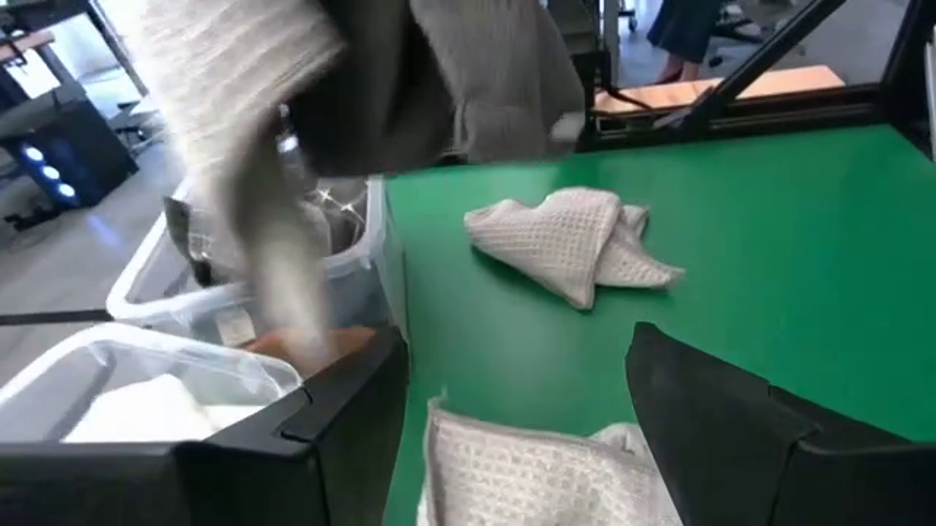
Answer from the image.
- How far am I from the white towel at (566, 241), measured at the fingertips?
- 13.9 in
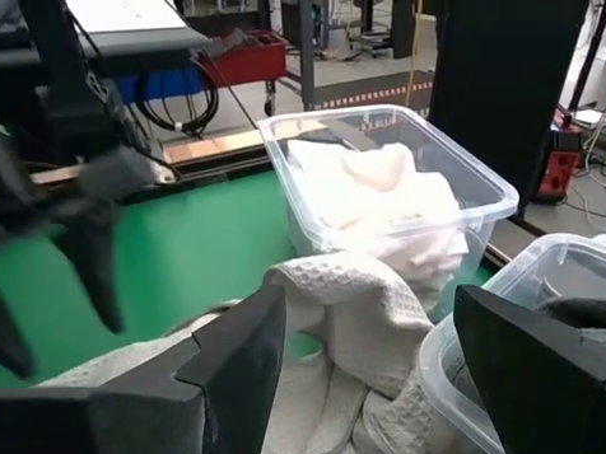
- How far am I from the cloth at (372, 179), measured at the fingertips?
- 14.1 in
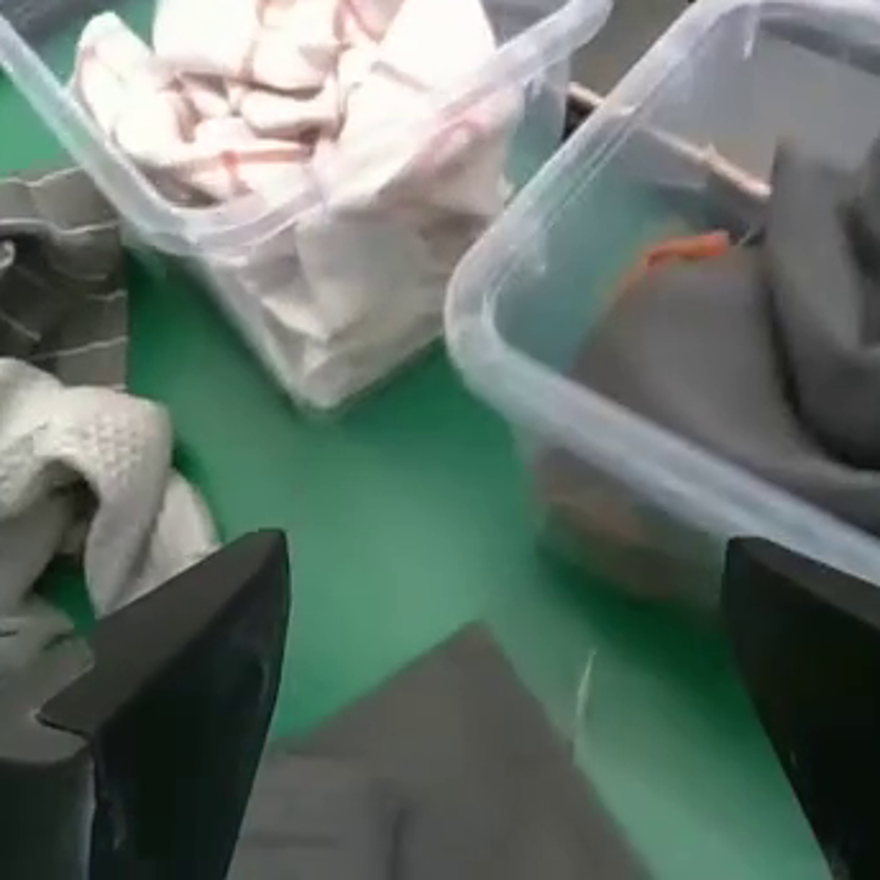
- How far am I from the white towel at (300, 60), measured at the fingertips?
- 12.5 in
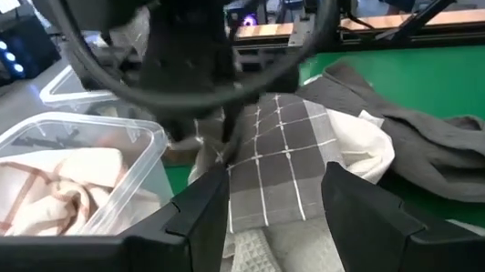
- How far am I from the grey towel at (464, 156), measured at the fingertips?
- 11.6 in
